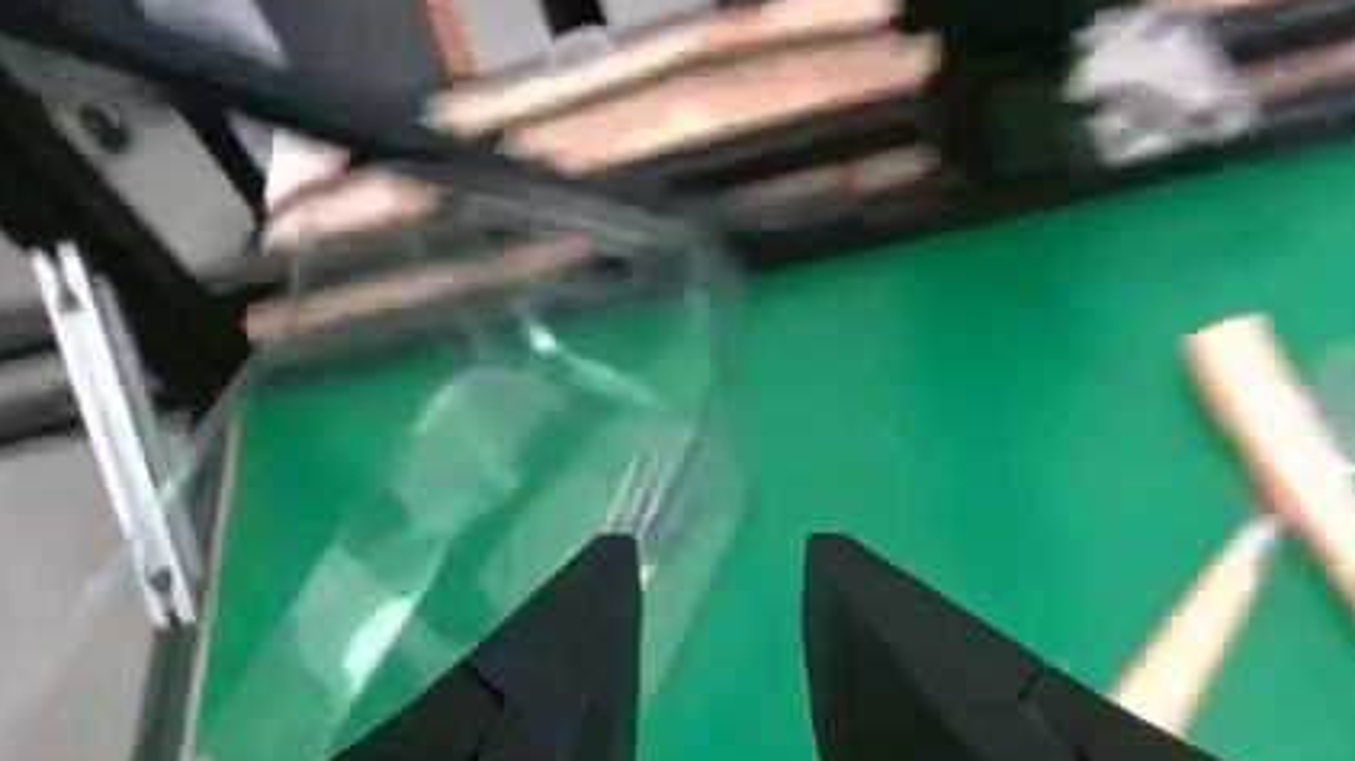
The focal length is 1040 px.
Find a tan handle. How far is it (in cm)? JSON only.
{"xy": [1260, 402], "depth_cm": 34.6}
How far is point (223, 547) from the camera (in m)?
0.447
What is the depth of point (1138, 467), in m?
0.361
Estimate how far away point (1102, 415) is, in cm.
37.5
